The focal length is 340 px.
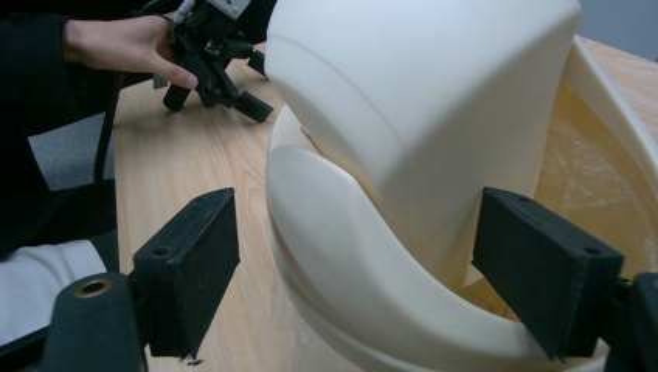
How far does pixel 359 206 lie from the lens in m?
0.086

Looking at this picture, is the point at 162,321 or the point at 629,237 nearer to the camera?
the point at 162,321

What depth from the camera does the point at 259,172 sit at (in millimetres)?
342

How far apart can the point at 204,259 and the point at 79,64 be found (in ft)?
1.214

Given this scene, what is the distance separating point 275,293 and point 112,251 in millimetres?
205

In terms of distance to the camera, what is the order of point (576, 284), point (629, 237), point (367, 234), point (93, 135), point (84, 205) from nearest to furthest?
point (576, 284), point (367, 234), point (629, 237), point (84, 205), point (93, 135)

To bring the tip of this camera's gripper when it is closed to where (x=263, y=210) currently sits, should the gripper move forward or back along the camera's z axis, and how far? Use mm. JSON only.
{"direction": "forward", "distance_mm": 195}

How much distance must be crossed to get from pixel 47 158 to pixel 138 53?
150.9cm

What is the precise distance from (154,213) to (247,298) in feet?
0.467

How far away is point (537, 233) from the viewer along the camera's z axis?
73mm

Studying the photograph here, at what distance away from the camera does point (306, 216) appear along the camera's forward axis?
0.307ft

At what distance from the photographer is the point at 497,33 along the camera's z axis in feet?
0.287

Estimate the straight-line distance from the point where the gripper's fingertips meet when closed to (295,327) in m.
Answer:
0.152

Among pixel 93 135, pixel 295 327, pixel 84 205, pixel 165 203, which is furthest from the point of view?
pixel 93 135

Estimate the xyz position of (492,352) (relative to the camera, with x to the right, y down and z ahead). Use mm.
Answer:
(40, 41, 82)

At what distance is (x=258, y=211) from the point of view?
0.307m

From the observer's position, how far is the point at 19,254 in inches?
12.09

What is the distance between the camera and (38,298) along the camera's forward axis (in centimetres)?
27.8

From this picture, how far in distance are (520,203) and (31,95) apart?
42.0cm

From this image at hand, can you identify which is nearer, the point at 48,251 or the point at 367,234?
the point at 367,234

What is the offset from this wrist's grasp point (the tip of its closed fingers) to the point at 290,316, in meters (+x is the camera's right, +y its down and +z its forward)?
(-0.035, 0.085, 0.123)

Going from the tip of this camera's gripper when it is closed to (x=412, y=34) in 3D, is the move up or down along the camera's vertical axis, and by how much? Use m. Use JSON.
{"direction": "up", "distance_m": 0.045}

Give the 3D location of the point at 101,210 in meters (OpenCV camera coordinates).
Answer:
(-0.269, 0.029, 0.397)

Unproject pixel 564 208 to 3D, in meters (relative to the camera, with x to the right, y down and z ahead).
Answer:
(0.093, 0.009, 0.133)

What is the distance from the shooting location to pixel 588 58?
11.0cm
